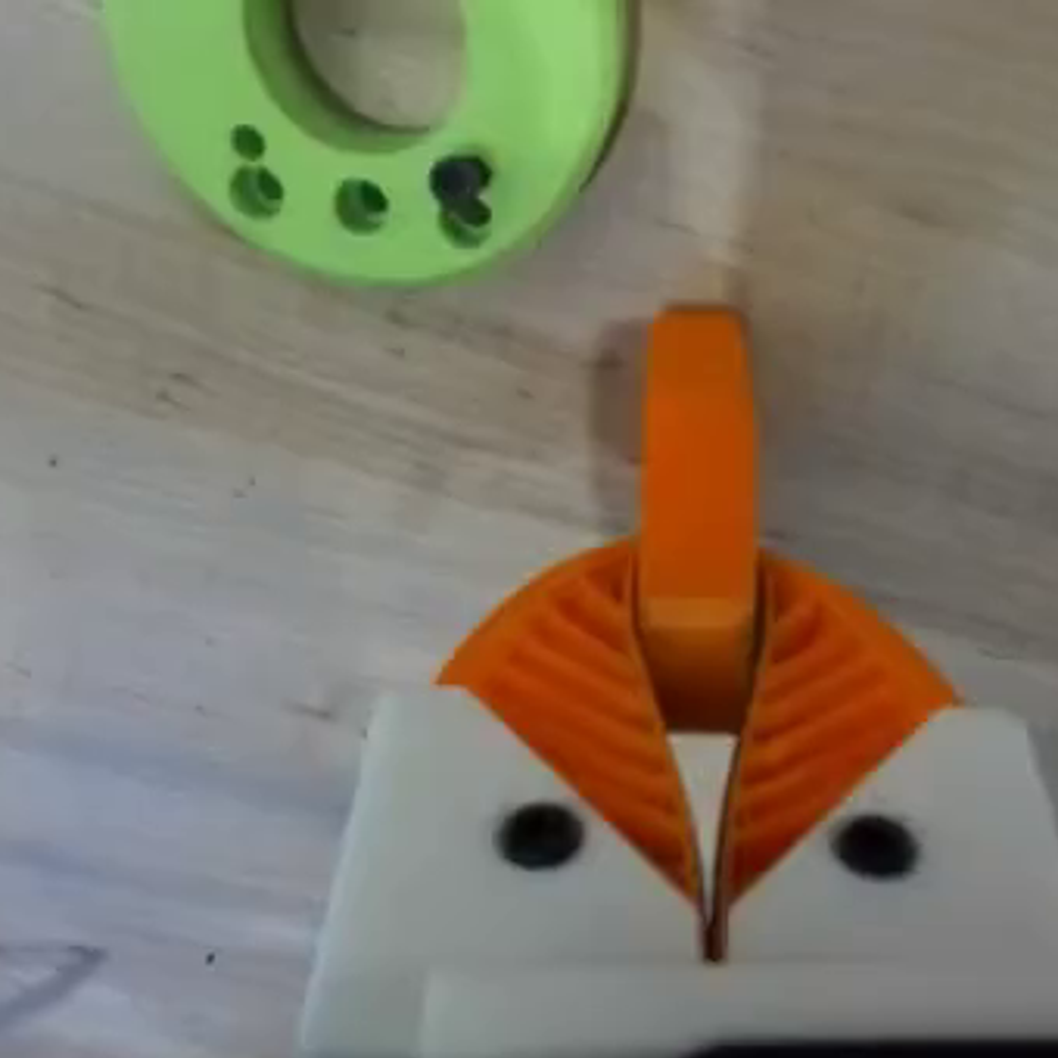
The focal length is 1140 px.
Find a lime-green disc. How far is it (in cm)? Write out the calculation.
Pixel: (378, 203)
Edges: (157, 143), (605, 143)
Span in pixels = 605 - 157 = 448 px
Actual span ~ 8.0 cm
Distance = focal length * actual span / span in pixels = 1140 * 8.0 / 448 = 20.4 cm
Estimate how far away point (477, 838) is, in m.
0.139
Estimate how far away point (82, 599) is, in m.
0.278
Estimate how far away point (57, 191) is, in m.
0.227
